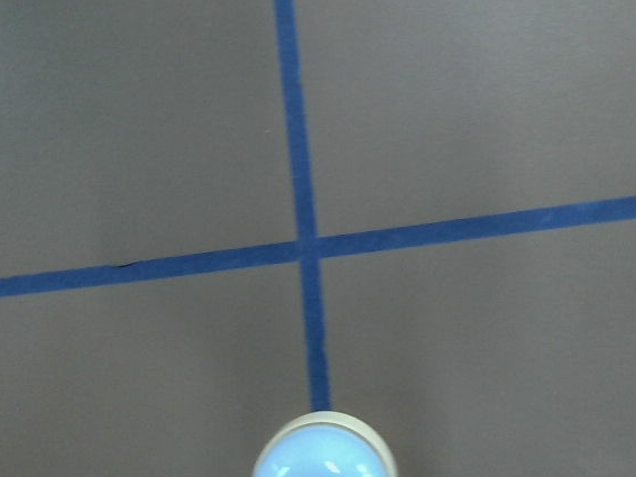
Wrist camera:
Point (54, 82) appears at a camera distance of 11.6 inches.
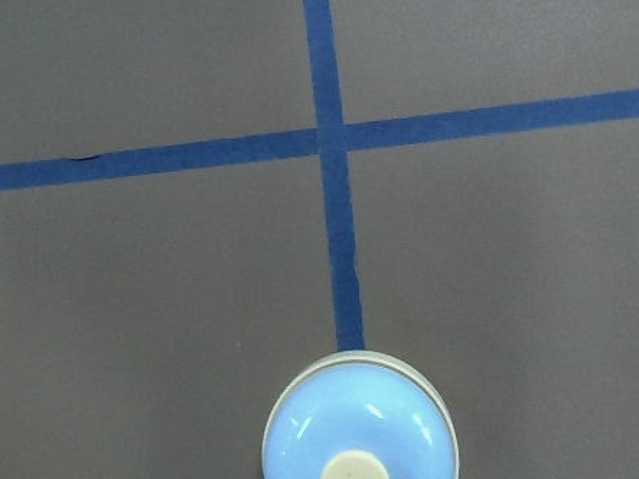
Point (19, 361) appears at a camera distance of 8.8 inches.
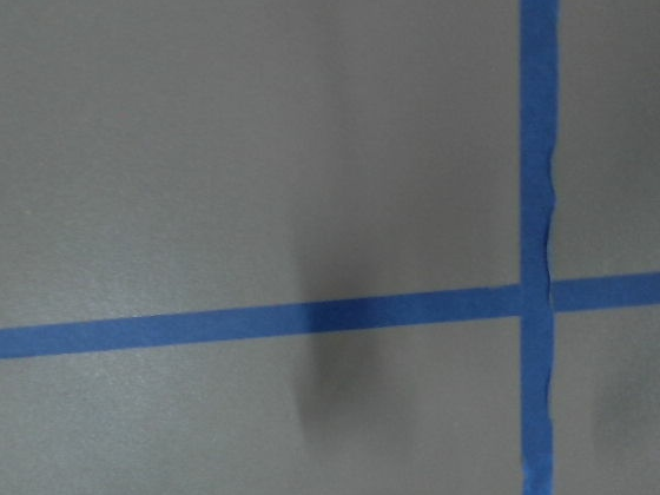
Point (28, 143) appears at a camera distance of 6.5 inches.
